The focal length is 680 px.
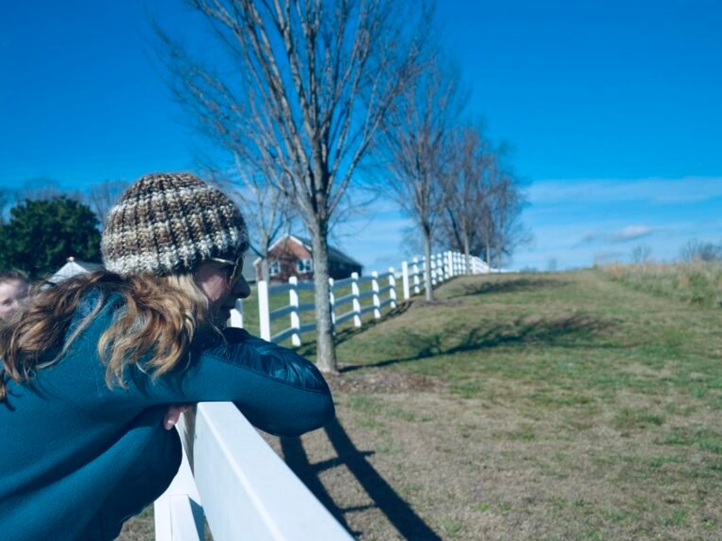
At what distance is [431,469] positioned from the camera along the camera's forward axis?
5318 millimetres

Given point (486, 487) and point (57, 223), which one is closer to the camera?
point (486, 487)

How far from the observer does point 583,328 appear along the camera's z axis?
43.7ft

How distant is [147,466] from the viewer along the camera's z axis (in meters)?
1.58

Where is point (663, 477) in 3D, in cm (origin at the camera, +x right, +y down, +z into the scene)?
(222, 152, 506)

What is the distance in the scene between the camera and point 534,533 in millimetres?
4109

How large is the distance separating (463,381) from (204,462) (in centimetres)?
749

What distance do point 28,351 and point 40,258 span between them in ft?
117

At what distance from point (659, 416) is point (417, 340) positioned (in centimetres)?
602

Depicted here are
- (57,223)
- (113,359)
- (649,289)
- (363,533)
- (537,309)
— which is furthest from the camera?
(57,223)

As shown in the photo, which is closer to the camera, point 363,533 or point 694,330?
point 363,533

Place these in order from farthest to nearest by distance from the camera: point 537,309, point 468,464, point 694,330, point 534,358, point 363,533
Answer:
point 537,309, point 694,330, point 534,358, point 468,464, point 363,533

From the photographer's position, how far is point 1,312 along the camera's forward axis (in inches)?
118

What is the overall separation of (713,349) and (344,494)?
8.19 metres

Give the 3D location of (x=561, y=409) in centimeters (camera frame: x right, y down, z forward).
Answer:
(212, 147, 724)

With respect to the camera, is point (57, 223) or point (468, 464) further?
point (57, 223)

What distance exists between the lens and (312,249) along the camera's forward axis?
9.02 m

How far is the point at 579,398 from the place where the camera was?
25.3 feet

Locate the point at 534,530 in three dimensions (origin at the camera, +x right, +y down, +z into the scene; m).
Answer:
(1.05, 1.57, 4.15)

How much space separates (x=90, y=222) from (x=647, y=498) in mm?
35358

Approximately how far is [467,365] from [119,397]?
8819 millimetres

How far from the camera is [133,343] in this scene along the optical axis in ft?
4.55

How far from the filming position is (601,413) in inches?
276
